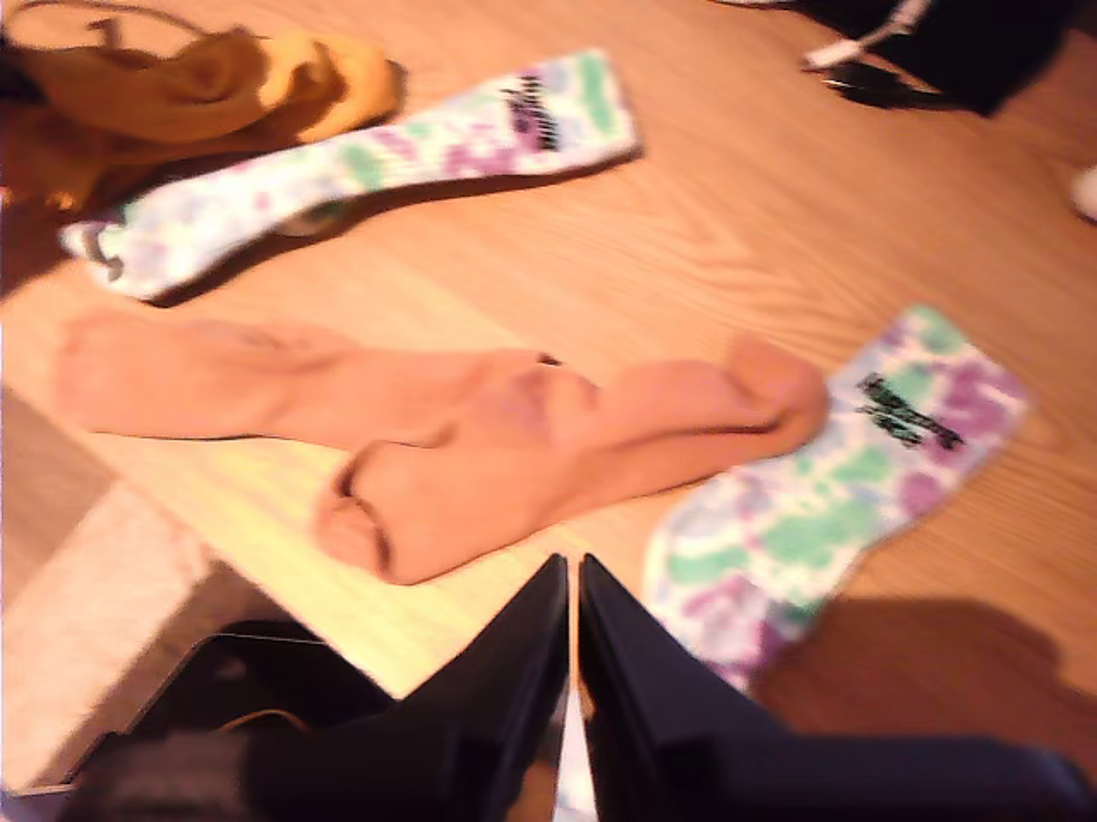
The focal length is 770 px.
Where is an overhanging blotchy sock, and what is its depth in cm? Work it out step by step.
Location: (551, 119)
Endpoints: (88, 259), (621, 98)
Size in the image = sqrt((621 - 88)^2 + (259 - 98)^2) = 557 px
Physical size ≈ 29.3 cm
Distance from the camera = focal length * physical size / size in the image = 770 * 29.3 / 557 = 40.5 cm
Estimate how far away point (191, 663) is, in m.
0.97
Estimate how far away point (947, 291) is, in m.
0.41
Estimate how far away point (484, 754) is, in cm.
6.5
